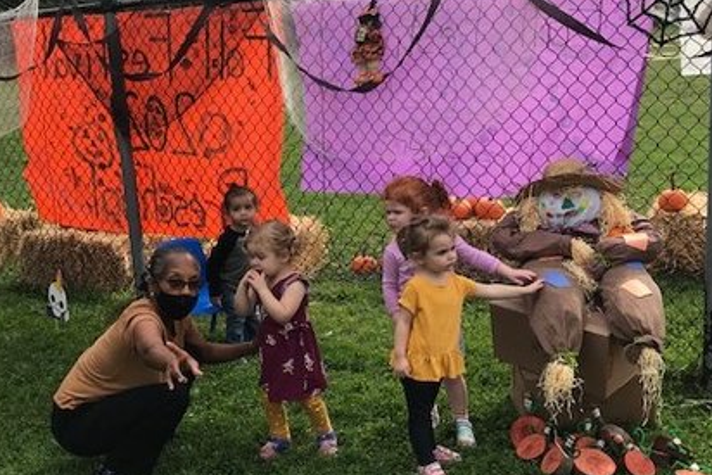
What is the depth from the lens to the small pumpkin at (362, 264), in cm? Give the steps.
Edges: (349, 265), (379, 265)
Physical size across the line of sight ≈ 20.2 cm
Size in pixels = 379 - 349 = 30 px
Focal length ≈ 970 px
Distance from the camera = focal length * physical size / size in pixels = 970 * 20.2 / 30 = 653.1 cm
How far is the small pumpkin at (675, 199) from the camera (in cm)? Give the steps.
Edges: (657, 200), (689, 200)
Physical size across the line of sight ≈ 20.8 cm
Size in pixels = 689 - 657 = 32 px
Distance from the camera = focal length * physical size / size in pixels = 970 * 20.8 / 32 = 630.5 cm
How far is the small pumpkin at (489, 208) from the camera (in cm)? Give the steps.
Edges: (473, 208), (505, 208)
Physical size across the line of sight ≈ 21.9 cm
Size in pixels = 505 - 473 = 32 px
Distance from the camera = focal length * physical size / size in pixels = 970 * 21.9 / 32 = 663.8 cm
